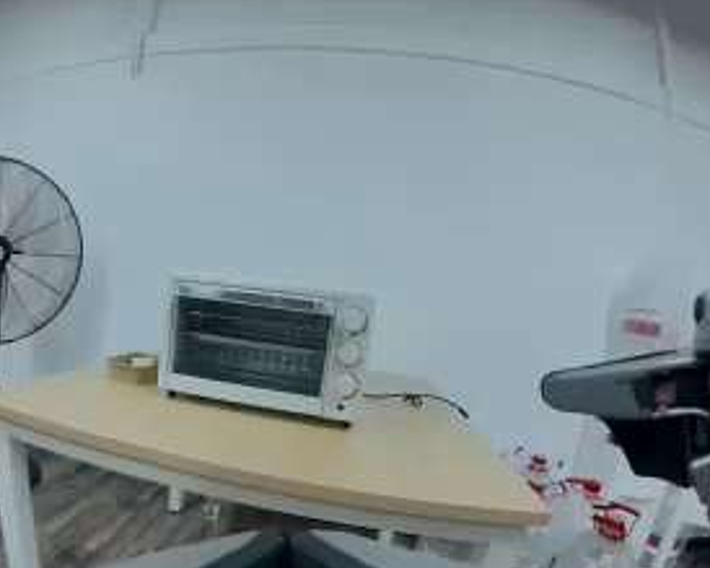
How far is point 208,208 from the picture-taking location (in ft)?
5.441

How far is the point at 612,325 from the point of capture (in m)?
1.622

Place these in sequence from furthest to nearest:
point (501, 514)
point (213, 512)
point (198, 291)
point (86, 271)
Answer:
point (86, 271)
point (213, 512)
point (198, 291)
point (501, 514)

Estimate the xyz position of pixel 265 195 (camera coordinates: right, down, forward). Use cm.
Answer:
(-37.8, -38.9, 166.2)

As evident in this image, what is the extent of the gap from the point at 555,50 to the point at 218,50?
159.8 cm

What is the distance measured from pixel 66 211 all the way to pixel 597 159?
7.640ft

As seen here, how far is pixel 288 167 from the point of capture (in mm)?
1672

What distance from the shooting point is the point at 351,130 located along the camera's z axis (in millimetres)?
1685

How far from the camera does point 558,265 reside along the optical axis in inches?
65.08

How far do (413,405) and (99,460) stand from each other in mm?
776

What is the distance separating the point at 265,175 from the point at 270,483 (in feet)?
4.687

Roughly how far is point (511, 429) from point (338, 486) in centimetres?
136.4

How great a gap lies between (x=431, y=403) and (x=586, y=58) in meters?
1.830

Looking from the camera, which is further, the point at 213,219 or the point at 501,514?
the point at 213,219

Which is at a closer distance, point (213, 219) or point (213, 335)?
point (213, 335)

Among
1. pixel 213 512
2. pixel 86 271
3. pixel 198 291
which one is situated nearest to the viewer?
pixel 198 291

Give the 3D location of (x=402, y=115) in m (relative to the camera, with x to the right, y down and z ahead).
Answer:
(0.219, -0.734, 1.693)

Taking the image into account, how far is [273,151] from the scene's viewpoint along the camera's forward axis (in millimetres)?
1678

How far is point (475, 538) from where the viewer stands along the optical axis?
0.500 meters

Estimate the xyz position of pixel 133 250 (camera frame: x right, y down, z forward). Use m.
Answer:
(-1.023, -0.183, 1.648)

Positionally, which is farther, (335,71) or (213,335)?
(335,71)

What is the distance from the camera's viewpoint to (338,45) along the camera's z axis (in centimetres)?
172.4

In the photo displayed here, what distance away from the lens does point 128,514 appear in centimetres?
127.8
